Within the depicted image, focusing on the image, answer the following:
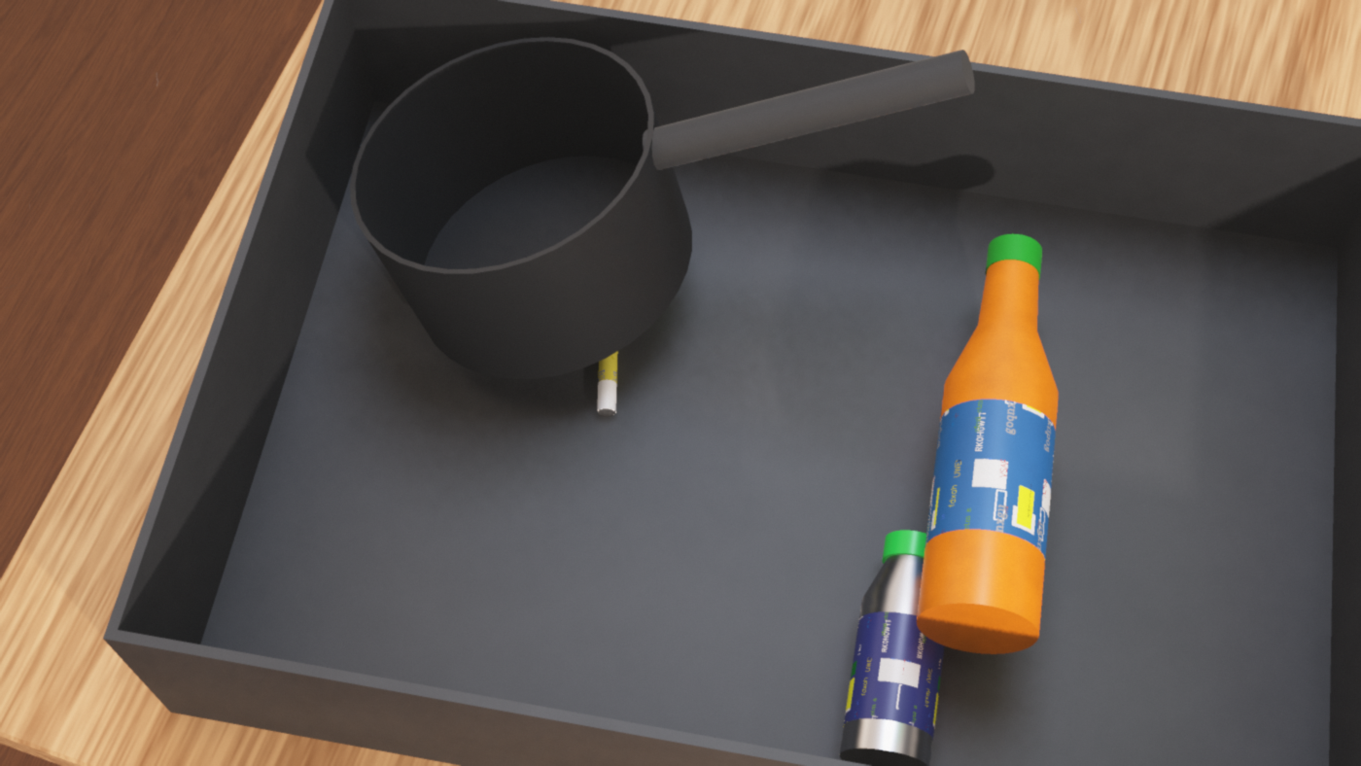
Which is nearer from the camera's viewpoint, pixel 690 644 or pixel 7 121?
pixel 690 644

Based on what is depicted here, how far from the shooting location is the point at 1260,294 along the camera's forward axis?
1.03 meters

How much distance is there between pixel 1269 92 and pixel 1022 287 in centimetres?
26.5

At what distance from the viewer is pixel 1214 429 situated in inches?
38.85

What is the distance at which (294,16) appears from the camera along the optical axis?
2.18 metres

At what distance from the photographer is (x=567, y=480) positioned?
38.30 inches

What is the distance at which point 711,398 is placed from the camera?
1.00 m

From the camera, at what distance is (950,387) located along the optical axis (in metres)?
0.92

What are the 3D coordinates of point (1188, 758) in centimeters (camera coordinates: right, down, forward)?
(26.1, 19.3, 90.2)

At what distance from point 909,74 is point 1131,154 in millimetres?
202

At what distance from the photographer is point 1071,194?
1.04 metres

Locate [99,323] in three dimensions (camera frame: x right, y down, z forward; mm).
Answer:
(-656, -68, 1981)

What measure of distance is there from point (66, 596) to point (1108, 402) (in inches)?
23.03

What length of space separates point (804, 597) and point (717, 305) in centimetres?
18.5

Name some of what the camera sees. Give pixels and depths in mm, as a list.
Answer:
- battery (608, 386): 988 mm

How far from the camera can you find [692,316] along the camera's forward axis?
1020mm

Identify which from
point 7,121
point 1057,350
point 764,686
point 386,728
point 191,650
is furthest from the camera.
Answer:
point 7,121

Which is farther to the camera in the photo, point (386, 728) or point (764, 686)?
point (764, 686)
